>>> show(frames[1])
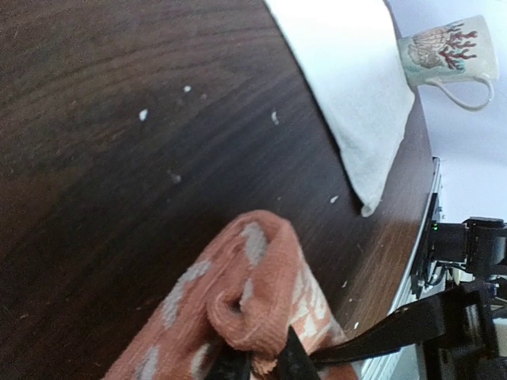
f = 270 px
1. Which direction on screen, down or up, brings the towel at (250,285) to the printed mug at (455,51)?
up
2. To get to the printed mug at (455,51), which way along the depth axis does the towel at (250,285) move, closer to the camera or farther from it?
farther
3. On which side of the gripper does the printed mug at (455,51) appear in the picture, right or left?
right
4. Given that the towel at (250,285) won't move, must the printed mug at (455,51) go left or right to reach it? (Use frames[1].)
left
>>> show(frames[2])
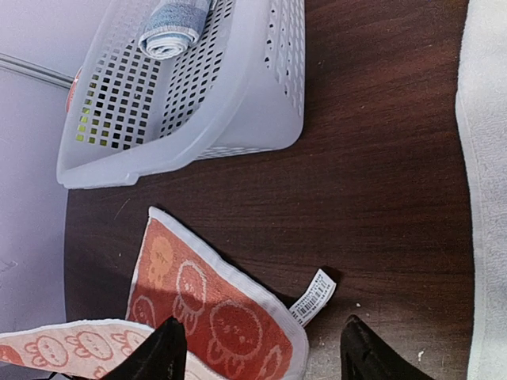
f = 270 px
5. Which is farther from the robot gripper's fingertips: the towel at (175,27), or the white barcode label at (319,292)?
the towel
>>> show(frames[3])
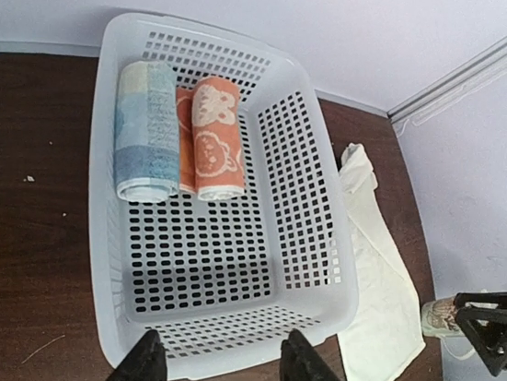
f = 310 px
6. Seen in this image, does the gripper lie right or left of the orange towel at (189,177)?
right
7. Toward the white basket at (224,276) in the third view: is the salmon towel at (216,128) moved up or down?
down
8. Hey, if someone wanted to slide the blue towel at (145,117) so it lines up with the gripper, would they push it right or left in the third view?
right
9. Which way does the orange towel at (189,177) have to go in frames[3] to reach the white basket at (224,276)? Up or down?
down
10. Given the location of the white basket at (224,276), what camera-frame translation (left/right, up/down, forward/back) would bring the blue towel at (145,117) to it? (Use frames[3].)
right by 0.077 m, down by 0.171 m, forward by 0.055 m
